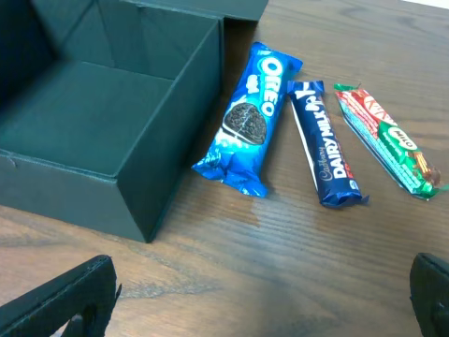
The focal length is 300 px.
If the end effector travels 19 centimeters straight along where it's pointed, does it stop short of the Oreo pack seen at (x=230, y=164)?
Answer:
no
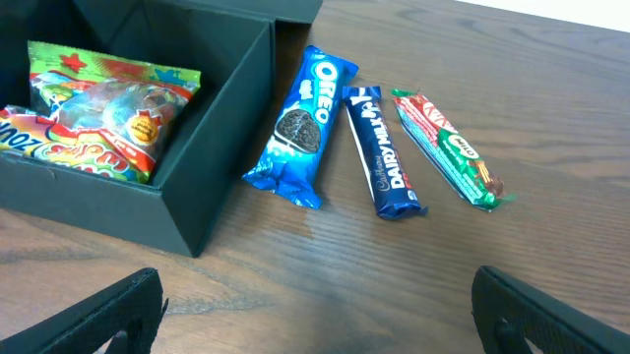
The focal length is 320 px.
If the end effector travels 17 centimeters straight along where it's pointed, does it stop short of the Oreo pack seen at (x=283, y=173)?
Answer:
no
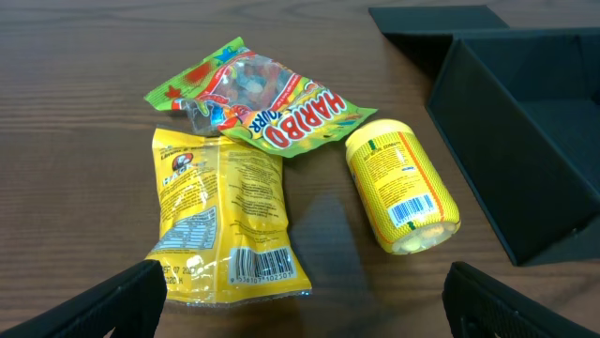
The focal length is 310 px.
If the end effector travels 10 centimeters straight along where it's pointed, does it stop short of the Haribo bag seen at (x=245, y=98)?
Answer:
yes
